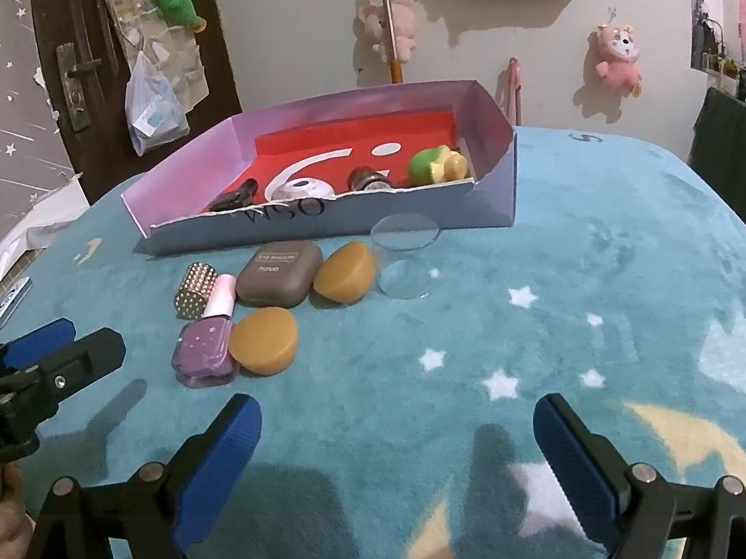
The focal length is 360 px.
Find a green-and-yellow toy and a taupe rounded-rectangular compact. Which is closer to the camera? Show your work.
Green-and-yellow toy: at (439, 164), depth: about 25.8 cm
Taupe rounded-rectangular compact: at (278, 275), depth: about 20.2 cm
Comparison: 20.2 < 25.8
Closer to the camera: taupe rounded-rectangular compact
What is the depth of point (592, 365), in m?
0.148
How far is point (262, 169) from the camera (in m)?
0.393
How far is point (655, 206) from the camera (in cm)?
24.3
